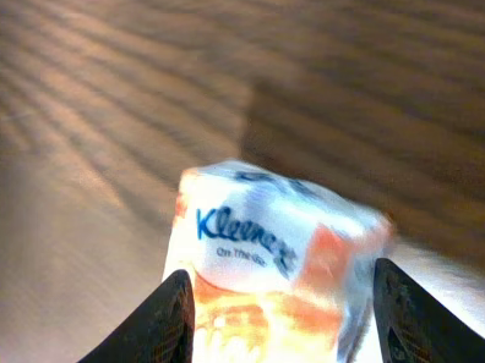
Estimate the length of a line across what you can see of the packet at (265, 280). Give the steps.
Actual size ≈ 5.3 cm
Endpoints: (168, 253), (366, 309)
Size in the image = sqrt((366 - 168)^2 + (309 - 253)^2) = 206 px
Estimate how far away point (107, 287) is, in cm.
17.3
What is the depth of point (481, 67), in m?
0.099
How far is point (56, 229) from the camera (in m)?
0.188
